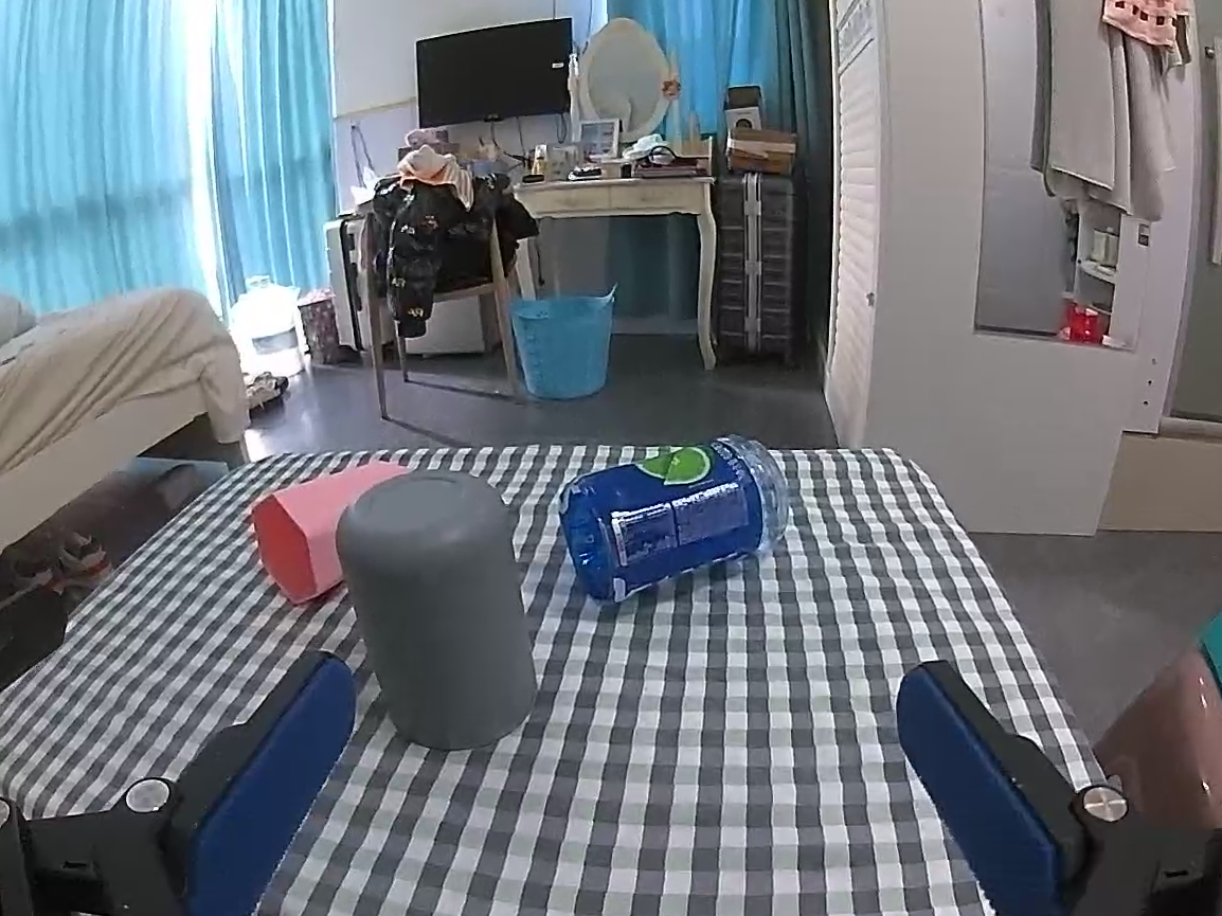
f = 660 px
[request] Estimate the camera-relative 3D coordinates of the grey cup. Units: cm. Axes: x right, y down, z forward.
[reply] -7.0, 3.6, 22.2
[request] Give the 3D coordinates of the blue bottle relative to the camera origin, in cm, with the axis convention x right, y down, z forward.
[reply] 2.1, 2.0, 32.0
